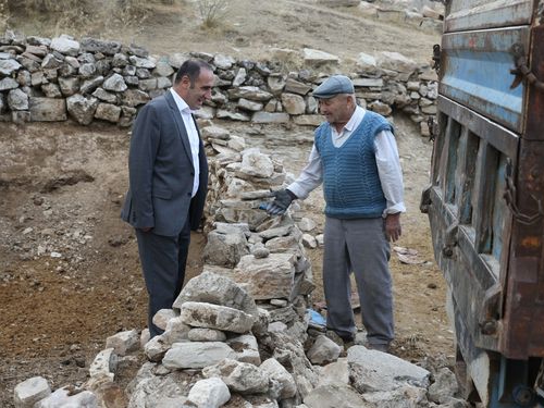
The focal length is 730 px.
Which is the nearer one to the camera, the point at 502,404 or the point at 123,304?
the point at 502,404

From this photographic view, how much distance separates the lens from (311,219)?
851cm

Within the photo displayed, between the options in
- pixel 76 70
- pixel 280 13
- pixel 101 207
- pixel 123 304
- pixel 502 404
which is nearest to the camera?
pixel 502 404

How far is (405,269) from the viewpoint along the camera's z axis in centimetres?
759

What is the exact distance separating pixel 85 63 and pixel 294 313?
6073mm

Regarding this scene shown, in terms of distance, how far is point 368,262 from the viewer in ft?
16.1

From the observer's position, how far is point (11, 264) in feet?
22.5

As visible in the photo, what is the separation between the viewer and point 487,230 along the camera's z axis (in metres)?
2.97

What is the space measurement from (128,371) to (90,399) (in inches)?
25.5

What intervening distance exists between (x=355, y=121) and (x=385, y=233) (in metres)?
0.77

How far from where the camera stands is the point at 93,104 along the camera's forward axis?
9508 mm

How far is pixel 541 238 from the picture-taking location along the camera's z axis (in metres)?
2.45

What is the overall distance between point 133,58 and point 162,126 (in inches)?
229

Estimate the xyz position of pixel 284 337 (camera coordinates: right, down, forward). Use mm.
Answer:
(68, 735, 4041)

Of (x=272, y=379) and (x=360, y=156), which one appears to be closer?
(x=272, y=379)

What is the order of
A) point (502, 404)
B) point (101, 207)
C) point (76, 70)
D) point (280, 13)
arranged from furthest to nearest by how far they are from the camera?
1. point (280, 13)
2. point (76, 70)
3. point (101, 207)
4. point (502, 404)

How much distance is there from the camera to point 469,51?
3.48 m

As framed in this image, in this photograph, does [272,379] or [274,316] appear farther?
[274,316]

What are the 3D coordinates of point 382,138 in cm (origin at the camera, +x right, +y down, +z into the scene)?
(70, -42, 472)

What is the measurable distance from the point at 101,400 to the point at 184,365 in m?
0.51

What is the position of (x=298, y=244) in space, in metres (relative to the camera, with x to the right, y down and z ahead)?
(0.19, 0.29, 5.38)

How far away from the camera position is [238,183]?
6.34 metres

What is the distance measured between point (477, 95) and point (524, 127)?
0.88m
